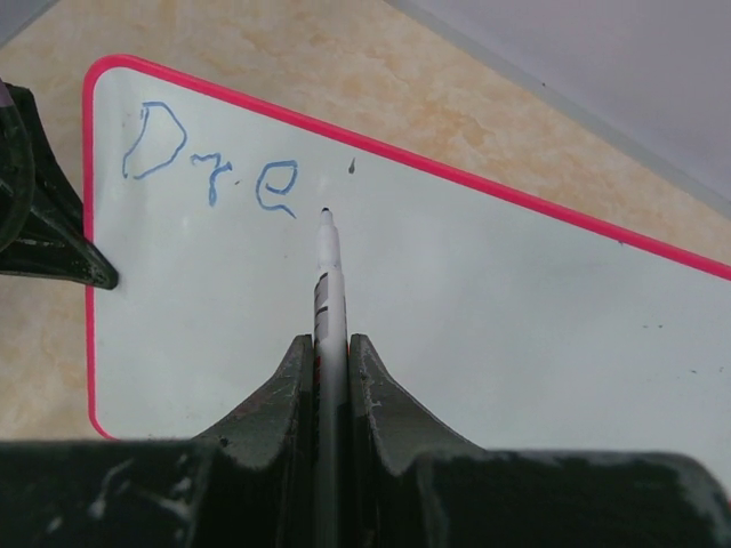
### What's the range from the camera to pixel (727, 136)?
Seen from the camera, pixel (727, 136) lies at a depth of 47.2 centimeters.

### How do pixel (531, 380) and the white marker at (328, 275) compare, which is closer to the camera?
Of pixel (531, 380) and the white marker at (328, 275), nearest the camera position is the white marker at (328, 275).

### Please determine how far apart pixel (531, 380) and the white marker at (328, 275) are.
The distance separating pixel (531, 380) and the white marker at (328, 275) is roughly 17.2 centimeters.

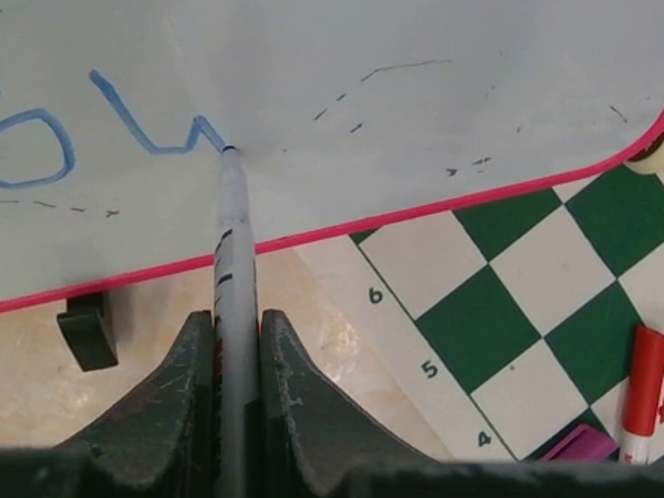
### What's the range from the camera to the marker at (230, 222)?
Seen from the camera, the marker at (230, 222) lies at a depth of 15.7 centimeters.

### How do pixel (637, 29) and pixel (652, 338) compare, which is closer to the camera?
Of pixel (637, 29) and pixel (652, 338), nearest the camera position is pixel (637, 29).

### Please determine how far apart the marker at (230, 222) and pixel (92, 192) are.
The distance separating the marker at (230, 222) and pixel (92, 192) is roughly 4.7 centimeters.

